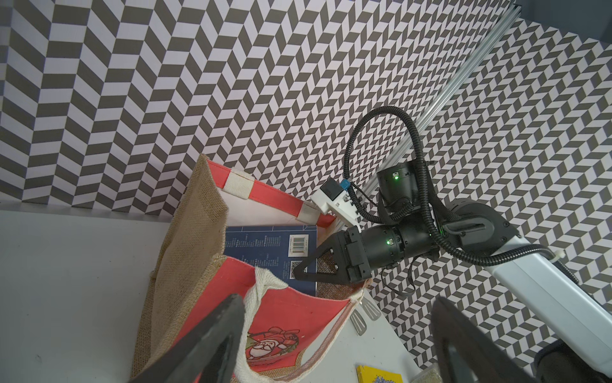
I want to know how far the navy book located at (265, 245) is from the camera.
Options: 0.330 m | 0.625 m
0.330 m
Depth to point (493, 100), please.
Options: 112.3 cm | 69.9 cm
69.9 cm
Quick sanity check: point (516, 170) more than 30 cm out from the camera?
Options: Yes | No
Yes
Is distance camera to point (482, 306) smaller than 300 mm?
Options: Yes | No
No
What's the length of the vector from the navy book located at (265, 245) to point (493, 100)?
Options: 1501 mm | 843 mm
843 mm
